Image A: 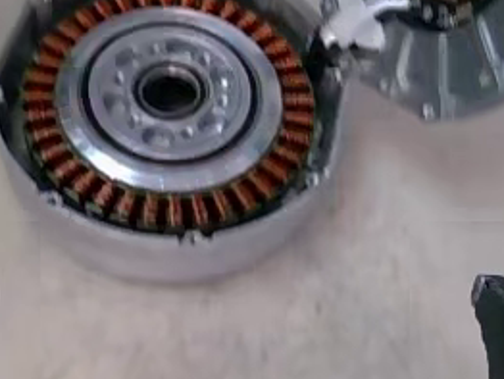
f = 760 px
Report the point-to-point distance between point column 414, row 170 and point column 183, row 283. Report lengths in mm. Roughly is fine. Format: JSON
{"result_mm": 76}
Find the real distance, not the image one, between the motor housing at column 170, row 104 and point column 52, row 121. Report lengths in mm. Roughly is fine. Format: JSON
{"result_mm": 31}
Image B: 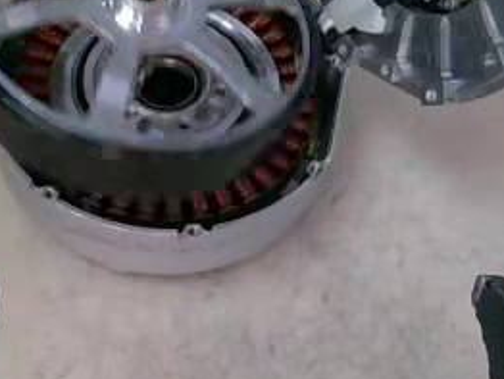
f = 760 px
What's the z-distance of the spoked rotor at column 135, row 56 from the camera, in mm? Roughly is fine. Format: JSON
{"result_mm": 174}
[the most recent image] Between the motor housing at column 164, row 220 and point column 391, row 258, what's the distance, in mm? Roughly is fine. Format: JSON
{"result_mm": 66}
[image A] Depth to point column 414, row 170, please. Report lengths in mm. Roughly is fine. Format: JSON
{"result_mm": 225}
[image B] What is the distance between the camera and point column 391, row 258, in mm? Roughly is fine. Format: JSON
{"result_mm": 205}
